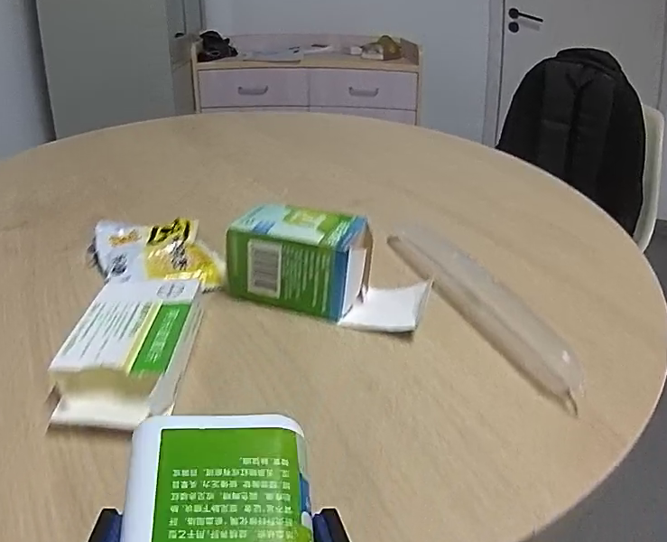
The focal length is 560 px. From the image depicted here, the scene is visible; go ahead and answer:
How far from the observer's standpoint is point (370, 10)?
2.253 metres

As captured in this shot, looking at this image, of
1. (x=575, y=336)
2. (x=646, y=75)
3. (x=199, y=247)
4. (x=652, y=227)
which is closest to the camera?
(x=575, y=336)

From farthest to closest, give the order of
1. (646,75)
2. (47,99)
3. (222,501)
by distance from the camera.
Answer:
(646,75)
(47,99)
(222,501)

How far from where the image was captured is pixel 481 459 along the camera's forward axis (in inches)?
9.15

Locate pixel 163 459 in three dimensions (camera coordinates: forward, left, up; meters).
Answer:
(0.107, 0.035, -0.039)

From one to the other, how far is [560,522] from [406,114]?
190.3 centimetres

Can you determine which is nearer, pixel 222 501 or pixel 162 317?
pixel 222 501

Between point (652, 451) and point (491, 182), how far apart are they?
110.5 cm

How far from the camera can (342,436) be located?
0.241 metres

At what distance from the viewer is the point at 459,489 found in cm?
21.7

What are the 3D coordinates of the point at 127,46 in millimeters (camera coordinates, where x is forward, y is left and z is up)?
(1438, 547, 671)

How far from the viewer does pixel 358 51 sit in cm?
209.2

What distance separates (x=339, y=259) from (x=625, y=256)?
11.81 inches

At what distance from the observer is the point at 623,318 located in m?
0.355

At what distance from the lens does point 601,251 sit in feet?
1.496

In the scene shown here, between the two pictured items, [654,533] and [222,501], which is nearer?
[222,501]

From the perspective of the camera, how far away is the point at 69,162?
25.75 inches

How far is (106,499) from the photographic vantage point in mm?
198

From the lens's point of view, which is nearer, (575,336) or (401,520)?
(401,520)

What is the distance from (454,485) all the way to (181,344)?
149mm

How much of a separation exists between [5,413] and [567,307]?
352mm

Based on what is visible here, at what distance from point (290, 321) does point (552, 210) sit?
0.338m

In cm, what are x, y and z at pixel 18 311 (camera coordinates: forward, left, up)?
(32.7, 20.7, -2.0)
